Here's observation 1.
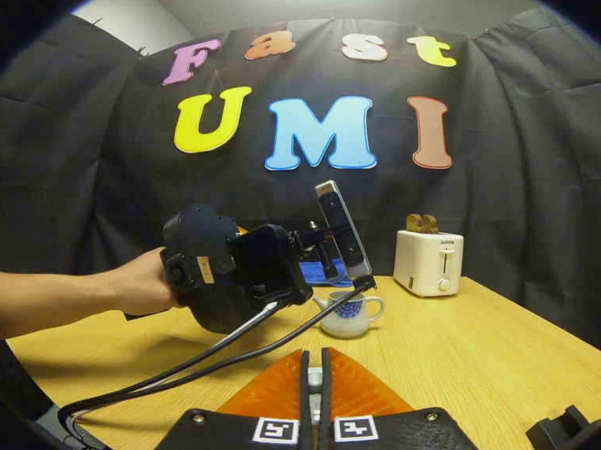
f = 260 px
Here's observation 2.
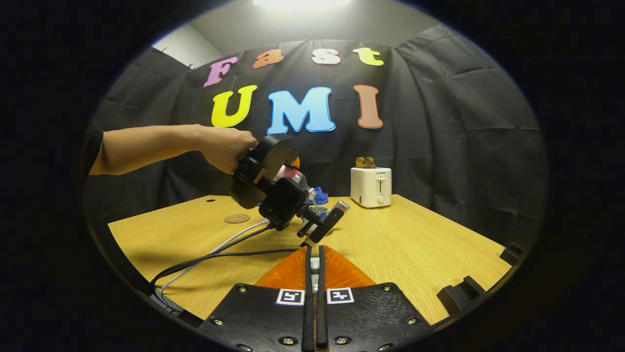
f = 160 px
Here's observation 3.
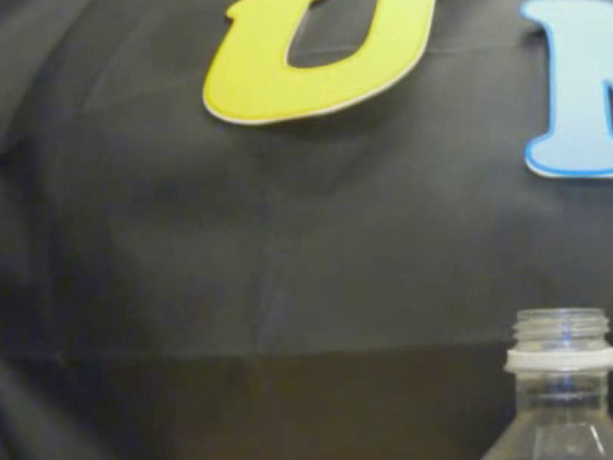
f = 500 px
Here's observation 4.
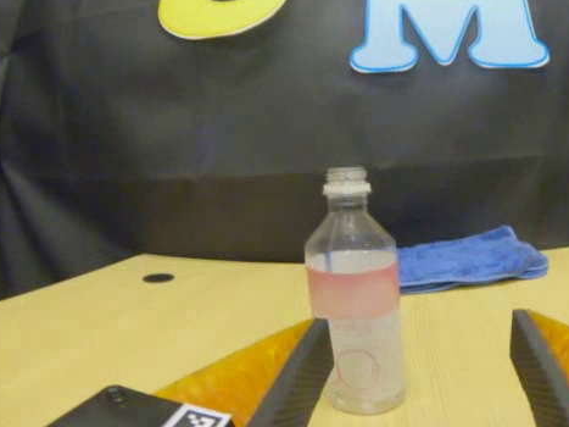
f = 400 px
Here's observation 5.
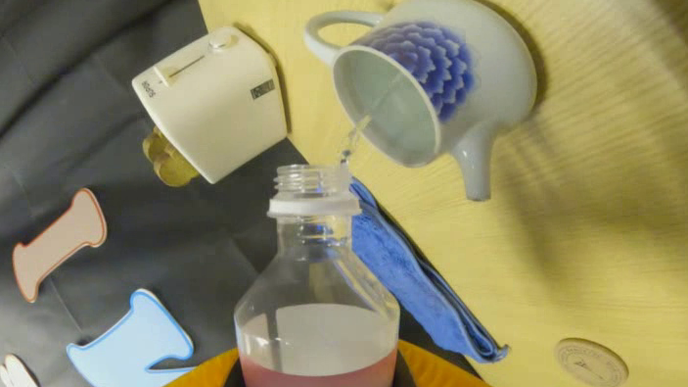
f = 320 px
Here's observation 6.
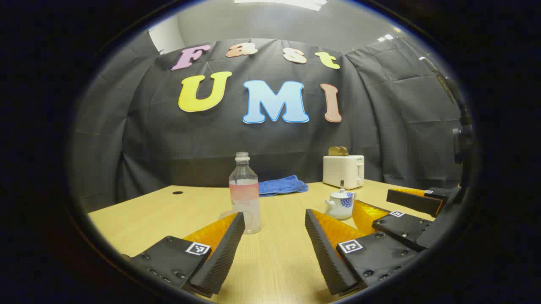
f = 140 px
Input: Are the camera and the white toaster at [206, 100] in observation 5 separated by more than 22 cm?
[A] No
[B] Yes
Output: B
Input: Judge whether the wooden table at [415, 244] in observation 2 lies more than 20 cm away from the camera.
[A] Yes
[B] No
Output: A
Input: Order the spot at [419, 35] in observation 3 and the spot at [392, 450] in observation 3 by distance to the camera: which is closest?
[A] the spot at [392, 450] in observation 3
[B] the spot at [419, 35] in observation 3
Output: A
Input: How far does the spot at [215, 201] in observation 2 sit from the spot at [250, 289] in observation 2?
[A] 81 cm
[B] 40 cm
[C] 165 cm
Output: A
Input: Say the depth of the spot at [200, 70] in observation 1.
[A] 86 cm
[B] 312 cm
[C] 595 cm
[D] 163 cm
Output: A
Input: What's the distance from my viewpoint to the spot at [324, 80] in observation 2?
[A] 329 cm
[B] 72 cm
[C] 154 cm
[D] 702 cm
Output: B
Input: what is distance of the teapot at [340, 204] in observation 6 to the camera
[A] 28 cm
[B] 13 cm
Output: A
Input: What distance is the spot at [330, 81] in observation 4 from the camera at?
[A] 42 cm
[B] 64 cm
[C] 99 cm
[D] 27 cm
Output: B
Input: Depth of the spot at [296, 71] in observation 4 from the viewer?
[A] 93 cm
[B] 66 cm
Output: B
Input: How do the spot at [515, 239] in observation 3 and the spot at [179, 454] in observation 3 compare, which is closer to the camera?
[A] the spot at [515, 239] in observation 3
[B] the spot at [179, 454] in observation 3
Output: A
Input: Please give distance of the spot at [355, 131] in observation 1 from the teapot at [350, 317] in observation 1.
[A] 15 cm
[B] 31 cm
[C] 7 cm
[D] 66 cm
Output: D
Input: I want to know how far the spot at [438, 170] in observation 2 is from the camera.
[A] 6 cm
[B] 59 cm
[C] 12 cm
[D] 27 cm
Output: B
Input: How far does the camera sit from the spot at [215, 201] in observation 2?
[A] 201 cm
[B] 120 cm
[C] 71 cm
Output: C
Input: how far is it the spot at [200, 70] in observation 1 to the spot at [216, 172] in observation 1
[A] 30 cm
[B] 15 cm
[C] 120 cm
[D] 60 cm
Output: D
